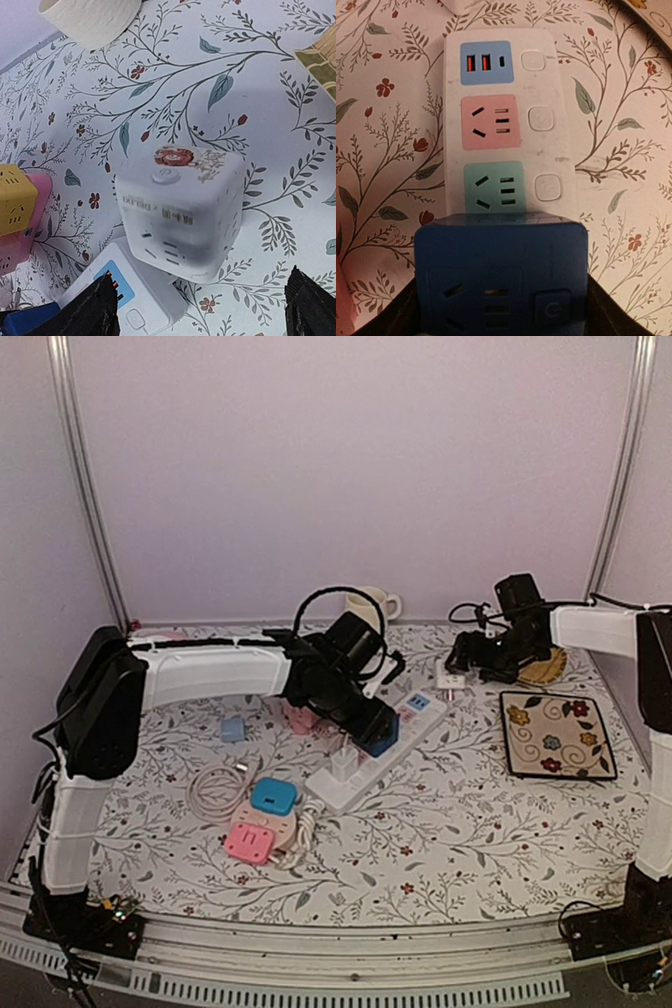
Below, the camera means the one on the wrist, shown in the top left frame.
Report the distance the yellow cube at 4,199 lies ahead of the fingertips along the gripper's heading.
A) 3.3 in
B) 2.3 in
A
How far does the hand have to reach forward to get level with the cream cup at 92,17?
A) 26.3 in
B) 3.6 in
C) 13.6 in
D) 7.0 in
D
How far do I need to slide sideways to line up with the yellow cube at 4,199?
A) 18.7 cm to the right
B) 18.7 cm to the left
B
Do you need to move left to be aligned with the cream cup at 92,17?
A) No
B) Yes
B
